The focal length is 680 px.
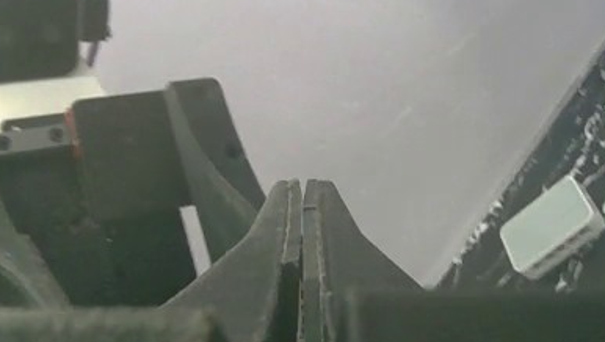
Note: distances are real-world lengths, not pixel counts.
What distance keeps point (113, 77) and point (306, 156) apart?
0.793 ft

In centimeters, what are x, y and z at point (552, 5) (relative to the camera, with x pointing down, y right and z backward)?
(-21.3, 32.2, -85.3)

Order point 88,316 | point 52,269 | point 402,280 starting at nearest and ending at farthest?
point 88,316, point 402,280, point 52,269

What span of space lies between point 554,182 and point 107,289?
2.071 feet

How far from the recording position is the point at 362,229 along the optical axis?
87.5cm

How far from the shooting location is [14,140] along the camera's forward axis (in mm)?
252

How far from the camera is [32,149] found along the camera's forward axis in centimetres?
25.2

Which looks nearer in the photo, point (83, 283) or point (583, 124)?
point (83, 283)

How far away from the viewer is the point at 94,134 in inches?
10.23

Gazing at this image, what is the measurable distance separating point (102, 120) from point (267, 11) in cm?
51.7

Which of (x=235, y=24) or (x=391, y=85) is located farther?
(x=391, y=85)

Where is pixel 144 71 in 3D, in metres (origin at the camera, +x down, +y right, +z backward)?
(-0.109, -0.171, -0.736)

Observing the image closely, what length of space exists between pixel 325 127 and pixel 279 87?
77 mm

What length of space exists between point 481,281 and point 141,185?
60.3 cm

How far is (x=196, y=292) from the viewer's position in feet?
0.276

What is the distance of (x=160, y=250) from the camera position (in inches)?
10.57

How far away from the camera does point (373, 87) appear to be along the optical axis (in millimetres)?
817

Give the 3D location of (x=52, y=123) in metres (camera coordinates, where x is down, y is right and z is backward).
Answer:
(-0.019, -0.097, -0.264)

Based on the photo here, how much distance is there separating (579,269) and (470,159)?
23.6 cm

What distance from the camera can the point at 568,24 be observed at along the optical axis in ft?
2.838

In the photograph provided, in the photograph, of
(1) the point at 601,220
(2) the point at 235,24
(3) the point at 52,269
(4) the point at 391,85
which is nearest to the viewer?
(3) the point at 52,269

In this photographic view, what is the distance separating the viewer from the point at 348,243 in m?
0.104

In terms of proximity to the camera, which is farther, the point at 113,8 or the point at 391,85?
the point at 391,85
